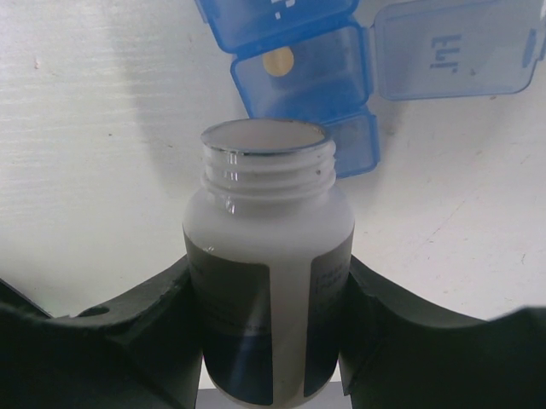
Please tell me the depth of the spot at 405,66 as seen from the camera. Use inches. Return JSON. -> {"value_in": 4.6}
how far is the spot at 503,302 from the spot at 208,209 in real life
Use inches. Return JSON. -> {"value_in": 10.9}
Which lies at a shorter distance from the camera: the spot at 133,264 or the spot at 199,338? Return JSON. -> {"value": "spot at 199,338"}
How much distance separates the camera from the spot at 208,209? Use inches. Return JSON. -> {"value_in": 3.5}
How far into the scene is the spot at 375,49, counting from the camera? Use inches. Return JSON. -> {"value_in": 4.4}
